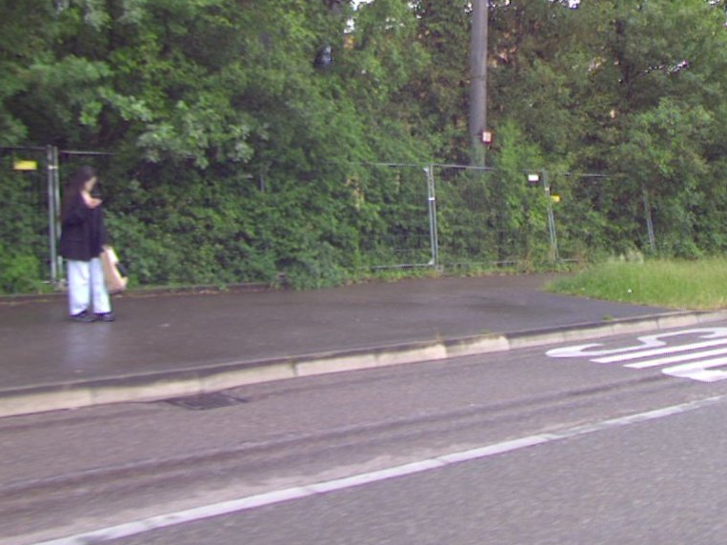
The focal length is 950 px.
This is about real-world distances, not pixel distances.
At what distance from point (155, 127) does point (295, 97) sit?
2.48 m

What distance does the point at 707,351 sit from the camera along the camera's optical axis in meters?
10.4

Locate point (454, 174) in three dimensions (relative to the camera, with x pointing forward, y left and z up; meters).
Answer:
(20.89, -2.02, 2.08)

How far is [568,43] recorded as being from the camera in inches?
937

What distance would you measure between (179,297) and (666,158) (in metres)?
12.4

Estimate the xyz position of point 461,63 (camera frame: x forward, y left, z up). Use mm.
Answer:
(20460, -2147, 4404)

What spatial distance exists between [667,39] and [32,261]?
50.2ft

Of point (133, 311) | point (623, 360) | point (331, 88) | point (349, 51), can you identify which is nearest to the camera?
point (623, 360)

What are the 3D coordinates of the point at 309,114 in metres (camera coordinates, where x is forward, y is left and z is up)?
(13.96, 0.82, 2.26)

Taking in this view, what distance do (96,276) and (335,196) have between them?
6017 millimetres

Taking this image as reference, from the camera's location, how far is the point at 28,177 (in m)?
13.5

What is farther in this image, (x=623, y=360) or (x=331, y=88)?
(x=331, y=88)

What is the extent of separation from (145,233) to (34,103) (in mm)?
2593

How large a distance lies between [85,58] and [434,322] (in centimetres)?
655

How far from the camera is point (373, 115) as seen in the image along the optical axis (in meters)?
17.0

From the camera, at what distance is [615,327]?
12.1 m

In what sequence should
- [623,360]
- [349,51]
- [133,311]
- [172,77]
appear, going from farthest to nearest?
[349,51]
[172,77]
[133,311]
[623,360]

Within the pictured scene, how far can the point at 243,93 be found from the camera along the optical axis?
576 inches

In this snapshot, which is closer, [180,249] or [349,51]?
[180,249]

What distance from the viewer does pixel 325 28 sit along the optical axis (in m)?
17.8

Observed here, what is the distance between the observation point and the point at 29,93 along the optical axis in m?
12.2

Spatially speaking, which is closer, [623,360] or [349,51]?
[623,360]

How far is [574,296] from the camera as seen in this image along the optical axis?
13966 mm
